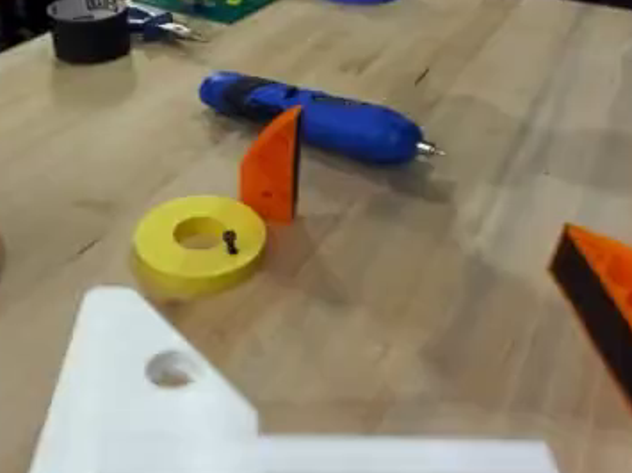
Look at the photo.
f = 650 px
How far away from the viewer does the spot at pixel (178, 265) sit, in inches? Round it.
16 inches
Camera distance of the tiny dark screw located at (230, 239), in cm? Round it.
42 centimetres
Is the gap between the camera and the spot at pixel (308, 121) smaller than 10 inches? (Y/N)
N
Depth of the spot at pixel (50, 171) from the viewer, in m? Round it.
0.51 metres
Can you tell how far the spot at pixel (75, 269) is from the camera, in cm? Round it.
42 centimetres
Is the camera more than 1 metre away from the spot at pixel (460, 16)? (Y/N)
N
